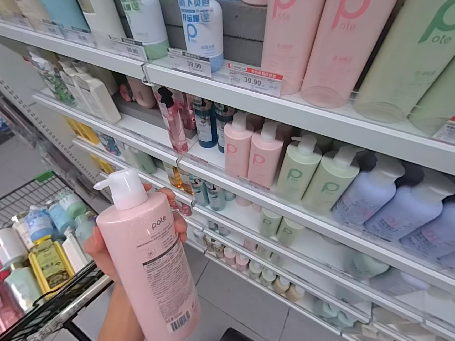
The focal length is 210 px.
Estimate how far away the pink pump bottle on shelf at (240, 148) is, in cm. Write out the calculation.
Opposite edges: (241, 111), (232, 175)
Physical span ~ 17.4 cm
Span in the image = sqrt((241 - 232)**2 + (175 - 111)**2) = 65 px
Depth = focal length * physical span / span in the image = 210 * 17.4 / 65 = 56.2 cm
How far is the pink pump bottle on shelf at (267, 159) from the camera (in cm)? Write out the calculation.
Opposite edges: (272, 121), (256, 184)
Physical span ~ 16.9 cm
Span in the image = sqrt((272 - 256)**2 + (184 - 121)**2) = 65 px
Depth = focal length * physical span / span in the image = 210 * 16.9 / 65 = 54.6 cm
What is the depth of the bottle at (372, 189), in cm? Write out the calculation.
Opposite edges: (397, 159), (345, 222)
Physical span ~ 18.4 cm
Span in the image = sqrt((397 - 345)**2 + (222 - 159)**2) = 82 px
Depth = focal length * physical span / span in the image = 210 * 18.4 / 82 = 47.1 cm
